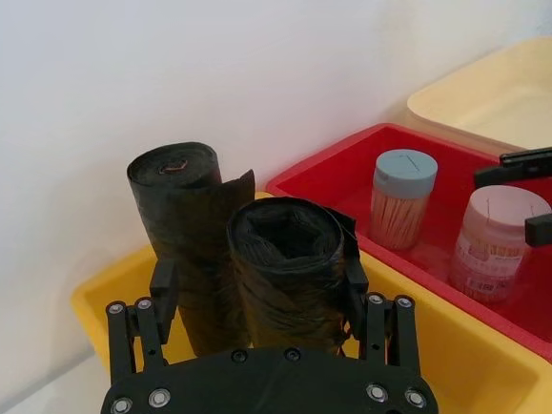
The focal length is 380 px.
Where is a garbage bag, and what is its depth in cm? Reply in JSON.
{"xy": [289, 305], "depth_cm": 15.1}
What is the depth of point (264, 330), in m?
0.162
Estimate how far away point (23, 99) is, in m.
0.204
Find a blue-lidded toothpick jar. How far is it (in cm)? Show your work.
Position in the image: (402, 199)
Endpoints: (372, 194), (427, 203)
Span in pixels = √((427 − 372)² + (203 − 194)²) = 56 px
True span ≈ 4.6 cm
Depth = focal length × true span ÷ span in pixels = 380 × 4.6 ÷ 56 = 31.2 cm
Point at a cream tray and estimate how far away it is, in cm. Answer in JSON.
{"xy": [486, 86], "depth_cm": 54.3}
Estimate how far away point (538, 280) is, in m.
0.302
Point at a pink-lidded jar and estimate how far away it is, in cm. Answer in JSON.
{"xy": [500, 243], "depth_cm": 25.4}
